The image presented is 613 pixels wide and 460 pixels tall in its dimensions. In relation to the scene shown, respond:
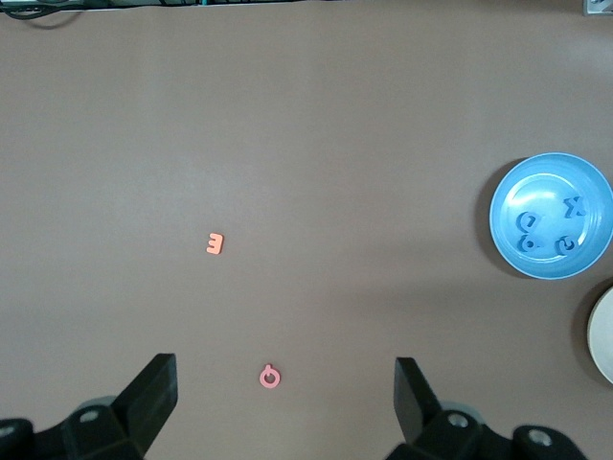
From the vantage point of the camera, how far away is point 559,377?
61.2cm

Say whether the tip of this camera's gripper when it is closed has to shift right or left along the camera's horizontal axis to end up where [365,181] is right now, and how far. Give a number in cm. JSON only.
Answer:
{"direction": "right", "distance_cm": 10.0}

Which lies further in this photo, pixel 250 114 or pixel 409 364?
pixel 250 114

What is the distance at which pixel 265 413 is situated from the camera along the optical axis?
617mm

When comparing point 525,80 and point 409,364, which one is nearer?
point 409,364

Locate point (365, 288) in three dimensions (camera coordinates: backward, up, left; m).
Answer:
(-0.606, -0.089, -0.091)

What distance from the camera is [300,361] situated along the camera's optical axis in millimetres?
612

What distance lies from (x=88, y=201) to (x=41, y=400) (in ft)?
1.128

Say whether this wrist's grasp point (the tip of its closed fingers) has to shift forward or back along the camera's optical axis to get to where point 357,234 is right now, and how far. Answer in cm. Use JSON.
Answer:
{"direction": "forward", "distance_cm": 43.7}

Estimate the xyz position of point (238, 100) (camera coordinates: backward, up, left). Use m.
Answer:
(-0.592, 0.214, 0.113)

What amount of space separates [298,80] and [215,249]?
0.989 feet

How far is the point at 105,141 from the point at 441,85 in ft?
1.793

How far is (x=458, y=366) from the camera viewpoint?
612mm

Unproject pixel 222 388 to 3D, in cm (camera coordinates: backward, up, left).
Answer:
(-61.6, -25.7, 14.5)

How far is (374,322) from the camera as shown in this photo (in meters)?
0.609

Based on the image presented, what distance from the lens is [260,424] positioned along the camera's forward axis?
61.8cm

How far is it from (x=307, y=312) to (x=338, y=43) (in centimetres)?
43.5

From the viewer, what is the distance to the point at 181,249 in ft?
1.982

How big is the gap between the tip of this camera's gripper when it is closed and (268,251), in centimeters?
44.4

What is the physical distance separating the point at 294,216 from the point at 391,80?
0.869 feet

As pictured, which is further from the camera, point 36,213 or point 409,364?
point 36,213

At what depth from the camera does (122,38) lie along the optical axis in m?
0.589

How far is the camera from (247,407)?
617 mm

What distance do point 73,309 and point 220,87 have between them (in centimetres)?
43.7

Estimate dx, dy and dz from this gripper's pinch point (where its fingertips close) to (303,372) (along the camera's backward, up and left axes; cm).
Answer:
(-44.9, -16.6, 0.0)
